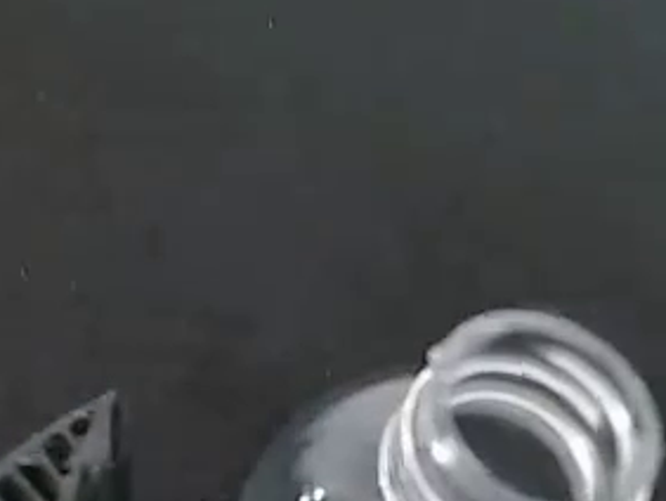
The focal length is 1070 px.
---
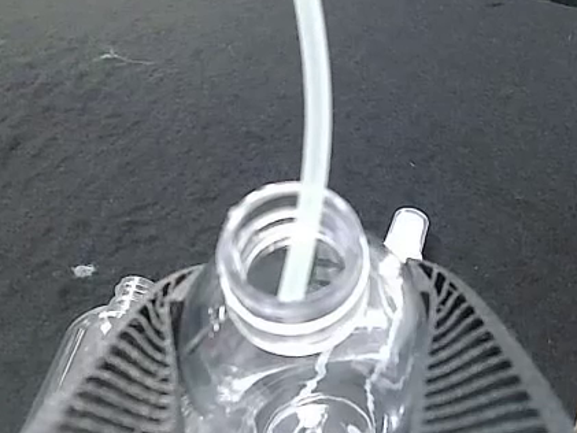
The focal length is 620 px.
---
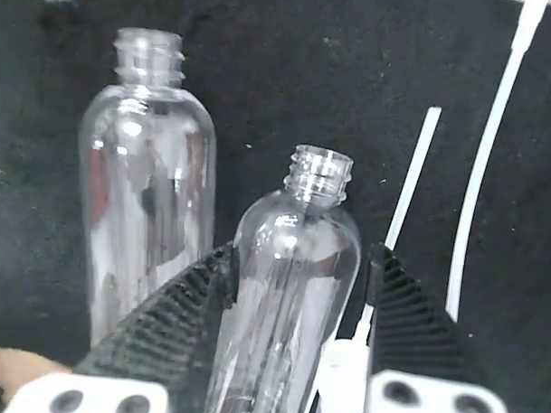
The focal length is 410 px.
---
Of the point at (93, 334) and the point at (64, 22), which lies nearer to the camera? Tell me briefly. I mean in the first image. The point at (93, 334).
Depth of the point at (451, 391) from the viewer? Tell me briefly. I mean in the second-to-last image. Around 9.4 centimeters.
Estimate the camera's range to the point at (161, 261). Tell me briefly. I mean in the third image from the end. Roughly 21.8 centimeters.
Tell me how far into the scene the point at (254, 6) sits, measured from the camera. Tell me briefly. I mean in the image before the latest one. Roughly 42.0 centimeters.
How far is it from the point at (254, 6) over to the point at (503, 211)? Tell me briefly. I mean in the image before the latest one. roughly 22.6 centimeters
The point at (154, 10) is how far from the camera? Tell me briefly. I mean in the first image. The point at (154, 10) sits about 25.9 centimeters away.
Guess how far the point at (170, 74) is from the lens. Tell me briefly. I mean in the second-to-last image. Estimated at 38.6 centimeters.
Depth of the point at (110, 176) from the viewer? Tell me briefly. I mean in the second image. The depth is 34.2 centimeters.
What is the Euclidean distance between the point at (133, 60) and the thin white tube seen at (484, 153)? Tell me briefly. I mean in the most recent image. Roughly 11.8 centimeters.
